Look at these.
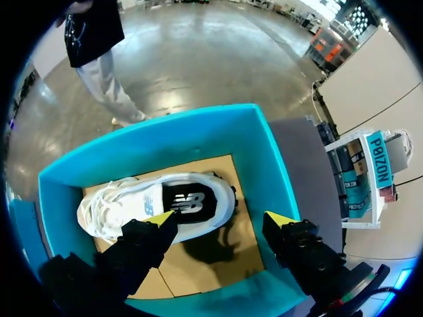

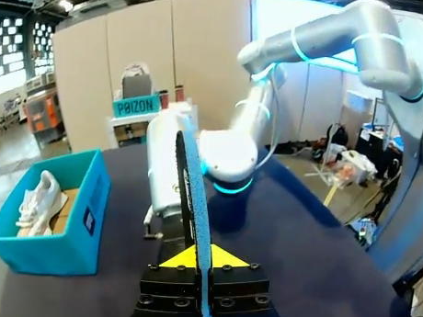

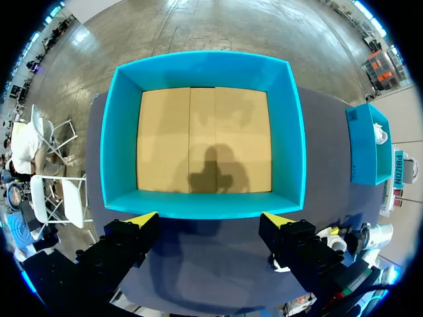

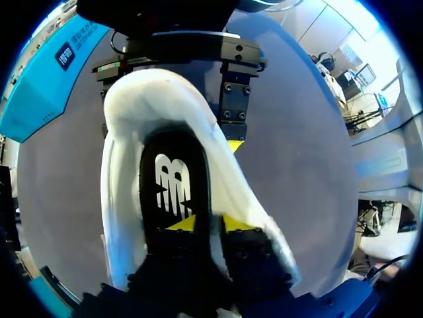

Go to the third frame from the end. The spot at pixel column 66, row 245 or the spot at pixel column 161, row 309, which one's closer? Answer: The spot at pixel column 161, row 309.
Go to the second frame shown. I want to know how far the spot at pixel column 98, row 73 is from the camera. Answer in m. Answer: 1.799 metres.
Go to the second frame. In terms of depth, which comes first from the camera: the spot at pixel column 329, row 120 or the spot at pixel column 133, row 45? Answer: The spot at pixel column 133, row 45.
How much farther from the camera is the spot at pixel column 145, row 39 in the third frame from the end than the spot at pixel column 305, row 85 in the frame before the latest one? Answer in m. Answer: 0.586 metres.
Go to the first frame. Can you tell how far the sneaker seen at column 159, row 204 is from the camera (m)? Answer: 0.138 metres.
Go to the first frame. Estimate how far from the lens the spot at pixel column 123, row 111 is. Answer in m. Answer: 0.703 metres.
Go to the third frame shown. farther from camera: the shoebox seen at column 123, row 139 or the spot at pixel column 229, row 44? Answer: The spot at pixel column 229, row 44.
